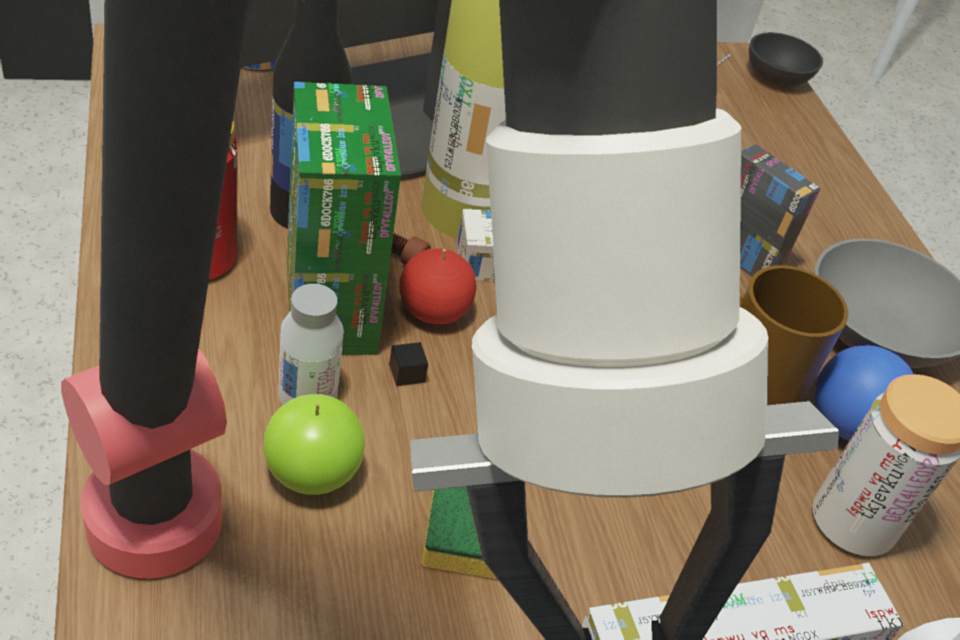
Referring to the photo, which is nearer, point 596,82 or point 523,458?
point 596,82

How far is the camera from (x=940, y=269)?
0.945 m

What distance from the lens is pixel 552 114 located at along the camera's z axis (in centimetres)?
23.5

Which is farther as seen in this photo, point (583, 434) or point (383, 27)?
point (383, 27)

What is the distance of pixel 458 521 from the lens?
0.703 meters

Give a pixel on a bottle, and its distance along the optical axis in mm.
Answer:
(310,345), 731 mm

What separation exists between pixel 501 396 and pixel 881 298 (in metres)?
0.790

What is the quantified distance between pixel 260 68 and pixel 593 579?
61.4cm

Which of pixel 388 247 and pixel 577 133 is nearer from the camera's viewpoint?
pixel 577 133

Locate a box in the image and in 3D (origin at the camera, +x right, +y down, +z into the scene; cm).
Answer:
(770,209), at (24.4, -9.3, 92.0)

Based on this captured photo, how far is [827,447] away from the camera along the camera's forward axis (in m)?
0.276

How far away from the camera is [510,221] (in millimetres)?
247

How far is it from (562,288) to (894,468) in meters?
0.529

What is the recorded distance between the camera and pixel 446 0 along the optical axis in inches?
37.66

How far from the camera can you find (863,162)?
3.689 feet

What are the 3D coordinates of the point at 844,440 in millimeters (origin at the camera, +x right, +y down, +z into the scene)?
(281, 93, 842)

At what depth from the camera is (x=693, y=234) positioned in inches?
9.34

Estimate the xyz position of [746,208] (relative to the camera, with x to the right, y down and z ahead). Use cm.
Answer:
(22.9, -9.6, 93.9)

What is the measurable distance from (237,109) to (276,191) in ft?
0.545
